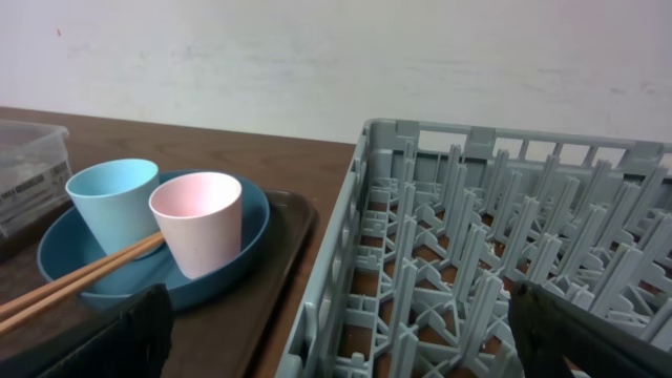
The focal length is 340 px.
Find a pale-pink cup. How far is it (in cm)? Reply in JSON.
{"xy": [196, 201], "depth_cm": 32.4}
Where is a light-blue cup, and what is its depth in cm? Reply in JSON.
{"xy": [108, 201], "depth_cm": 28.7}
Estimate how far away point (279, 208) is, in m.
0.44
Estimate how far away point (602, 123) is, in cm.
52.0
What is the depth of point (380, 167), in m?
0.48
